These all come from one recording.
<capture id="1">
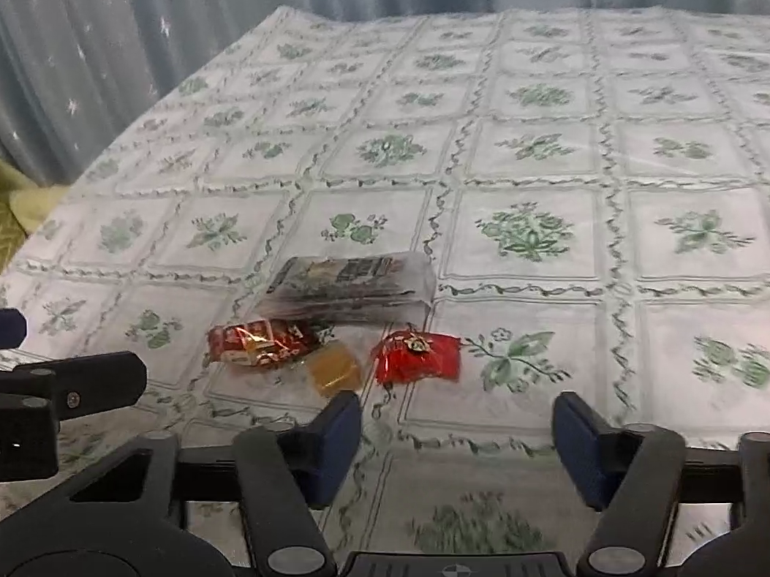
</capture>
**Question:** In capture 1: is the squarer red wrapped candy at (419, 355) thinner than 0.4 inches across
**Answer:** No

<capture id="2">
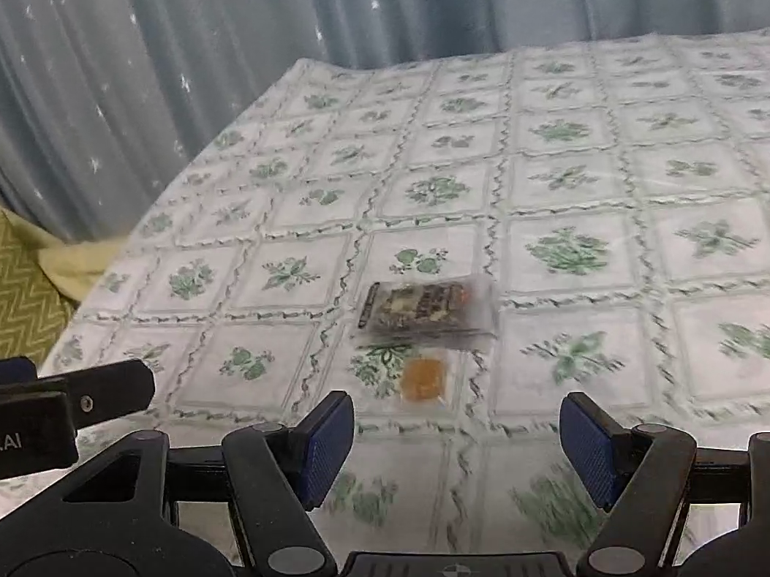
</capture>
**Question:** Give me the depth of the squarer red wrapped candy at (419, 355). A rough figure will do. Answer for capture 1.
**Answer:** Its depth is about 9 inches.

